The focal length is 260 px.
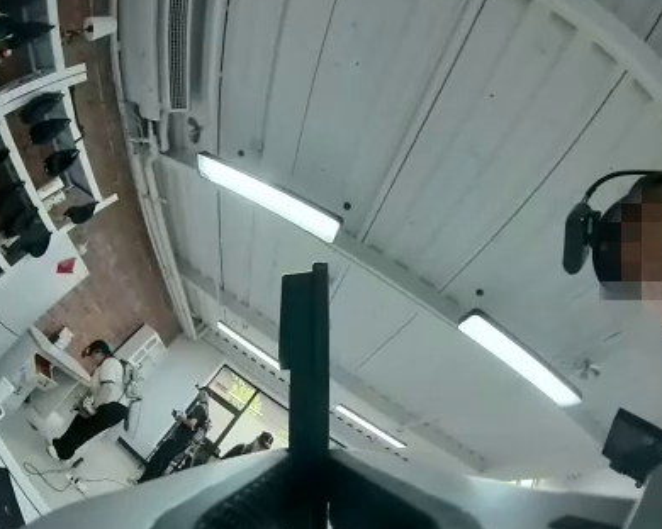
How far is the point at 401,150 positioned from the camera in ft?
5.39

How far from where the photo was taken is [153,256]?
11.146ft

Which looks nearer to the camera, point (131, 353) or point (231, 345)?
point (131, 353)

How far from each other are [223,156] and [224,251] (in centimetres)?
131.3

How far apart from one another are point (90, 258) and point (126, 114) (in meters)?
1.70

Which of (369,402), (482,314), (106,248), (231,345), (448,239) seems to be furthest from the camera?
(231,345)

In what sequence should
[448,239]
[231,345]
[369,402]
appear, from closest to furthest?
[448,239]
[369,402]
[231,345]

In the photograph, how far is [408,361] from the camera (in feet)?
8.87

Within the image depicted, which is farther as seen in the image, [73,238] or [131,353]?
[131,353]

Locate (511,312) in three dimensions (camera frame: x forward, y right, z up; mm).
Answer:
(1807, 1438, -323)

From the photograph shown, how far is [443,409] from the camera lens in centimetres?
285.1

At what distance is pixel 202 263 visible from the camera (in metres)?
3.72

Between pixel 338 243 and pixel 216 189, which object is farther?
pixel 216 189

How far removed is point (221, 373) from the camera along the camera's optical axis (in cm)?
468.2

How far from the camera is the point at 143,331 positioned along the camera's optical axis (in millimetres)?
3651

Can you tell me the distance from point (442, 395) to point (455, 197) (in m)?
2.34

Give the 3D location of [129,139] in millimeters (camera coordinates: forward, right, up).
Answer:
(2091, -1938, 1354)

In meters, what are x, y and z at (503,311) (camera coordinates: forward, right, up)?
(1.838, 1.376, -0.316)

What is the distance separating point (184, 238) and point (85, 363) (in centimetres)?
252.0

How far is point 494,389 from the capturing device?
2.25m

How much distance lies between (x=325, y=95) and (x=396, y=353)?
2511 mm

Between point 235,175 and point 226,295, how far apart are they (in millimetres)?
2436

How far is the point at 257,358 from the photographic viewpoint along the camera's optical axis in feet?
15.94
